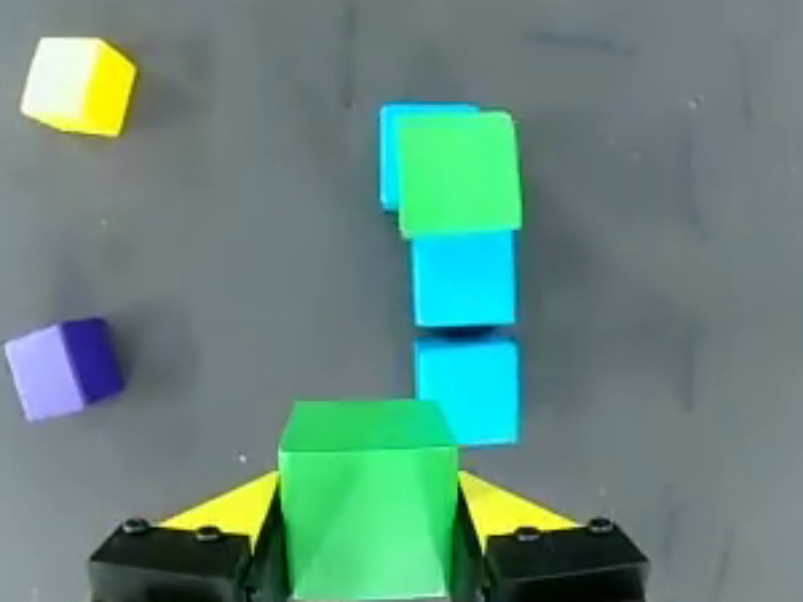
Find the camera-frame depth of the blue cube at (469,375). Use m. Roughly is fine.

0.16 m

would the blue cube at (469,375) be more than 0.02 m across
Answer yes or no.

Yes

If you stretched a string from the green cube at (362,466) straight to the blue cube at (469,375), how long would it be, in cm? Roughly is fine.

8 cm

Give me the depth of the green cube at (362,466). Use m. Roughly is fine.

0.09 m

